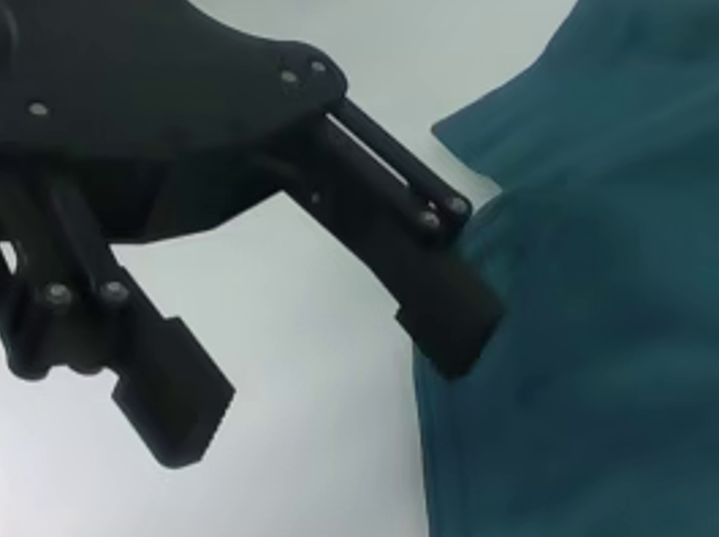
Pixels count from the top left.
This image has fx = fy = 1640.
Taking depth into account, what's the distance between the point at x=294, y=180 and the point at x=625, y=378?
Estimated: 10.7 centimetres.
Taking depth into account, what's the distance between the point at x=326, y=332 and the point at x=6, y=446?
Estimated: 10.3 centimetres.
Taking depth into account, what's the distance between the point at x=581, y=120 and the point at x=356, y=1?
Estimated: 15.3 centimetres.
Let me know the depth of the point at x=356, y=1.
Close to 61.1 centimetres.
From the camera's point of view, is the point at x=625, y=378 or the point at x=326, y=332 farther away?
The point at x=326, y=332 is the more distant one.
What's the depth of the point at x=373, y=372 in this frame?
Around 43.8 centimetres.
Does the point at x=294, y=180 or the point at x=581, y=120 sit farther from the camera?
The point at x=581, y=120 is farther.
